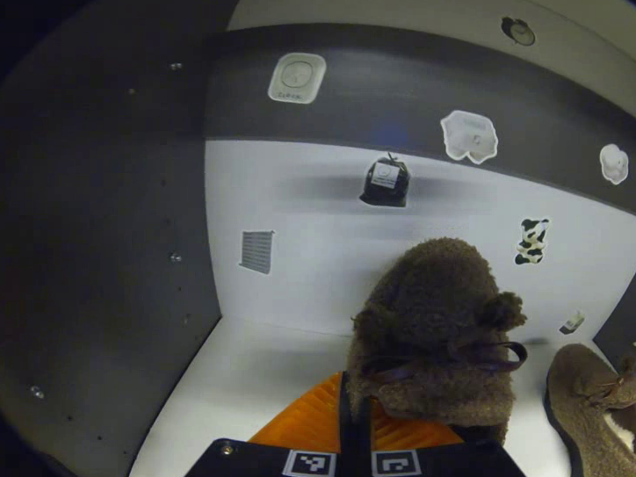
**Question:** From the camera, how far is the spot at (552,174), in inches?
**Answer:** I'd say 6.3 inches.

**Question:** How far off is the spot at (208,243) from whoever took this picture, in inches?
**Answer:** It's roughly 9.4 inches from the lens.

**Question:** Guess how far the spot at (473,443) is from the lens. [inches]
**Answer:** Close to 2.1 inches.

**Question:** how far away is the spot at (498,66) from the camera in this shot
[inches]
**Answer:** I'd say 5.3 inches.

